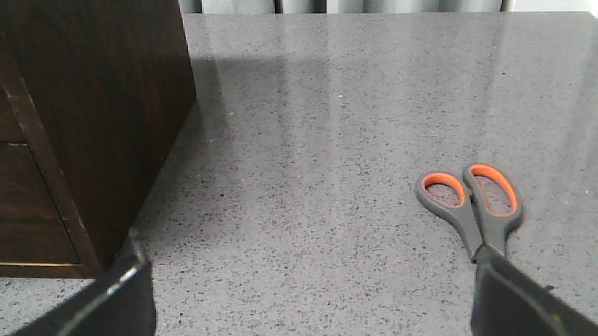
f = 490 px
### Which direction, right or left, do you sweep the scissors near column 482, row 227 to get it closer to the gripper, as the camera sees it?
left

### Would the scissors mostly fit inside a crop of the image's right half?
yes

